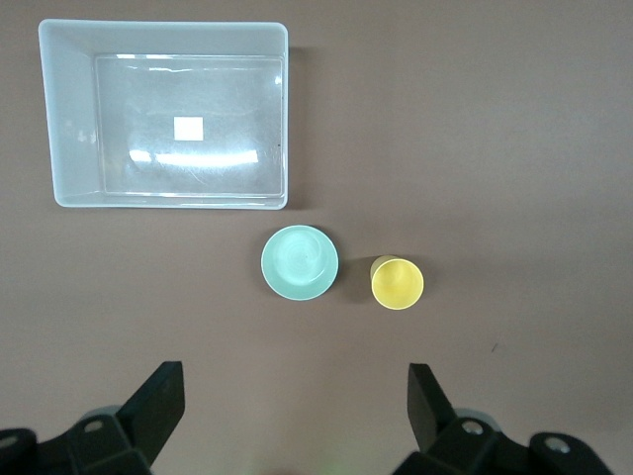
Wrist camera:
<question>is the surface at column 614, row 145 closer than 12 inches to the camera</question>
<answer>no</answer>
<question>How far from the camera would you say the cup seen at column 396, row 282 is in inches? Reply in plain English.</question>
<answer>Roughly 24.5 inches.</answer>
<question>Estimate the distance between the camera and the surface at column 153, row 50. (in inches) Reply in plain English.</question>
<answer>The camera is 22.5 inches from the surface at column 153, row 50.</answer>
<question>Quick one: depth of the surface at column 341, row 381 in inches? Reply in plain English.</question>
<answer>Looks like 26.6 inches.</answer>
